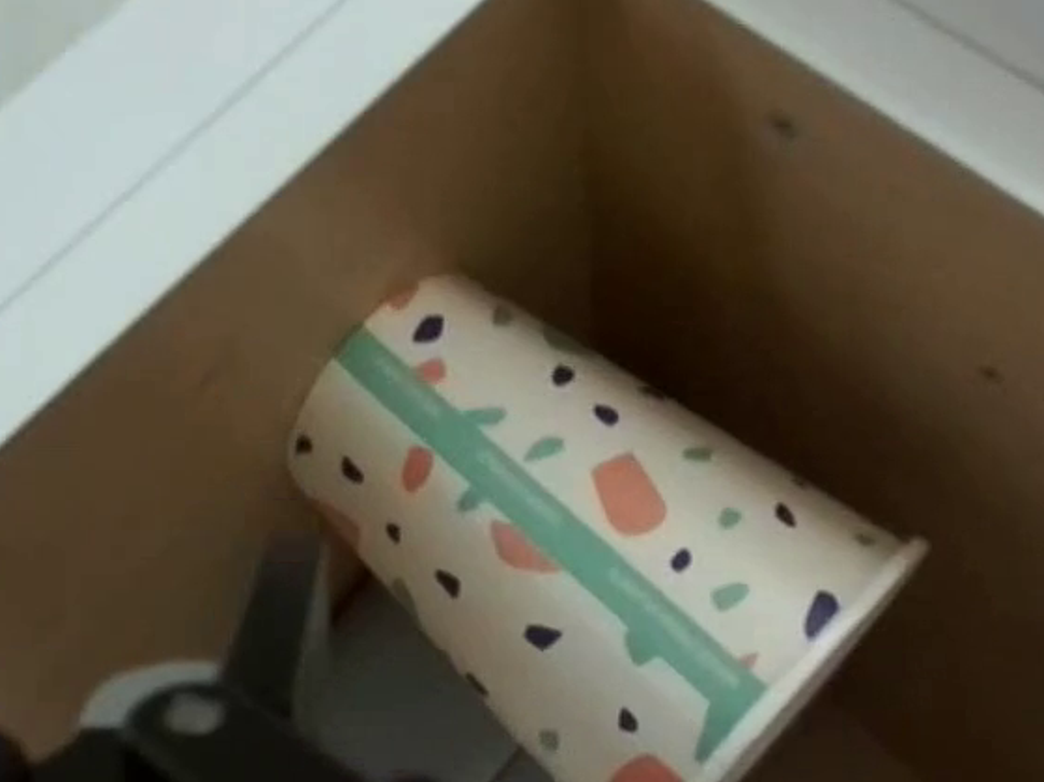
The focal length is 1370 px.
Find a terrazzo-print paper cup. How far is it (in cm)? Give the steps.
Pixel: (643, 586)
Edge pixels: (340, 348), (786, 725)
Span in pixels = sqrt((786 - 340)^2 + (725 - 348)^2) = 584 px
Real span ≈ 11.2 cm
Depth = focal length * real span / span in pixels = 1370 * 11.2 / 584 = 26.3 cm
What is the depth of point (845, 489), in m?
0.337
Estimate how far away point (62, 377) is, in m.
0.216
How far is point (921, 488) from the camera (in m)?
0.307
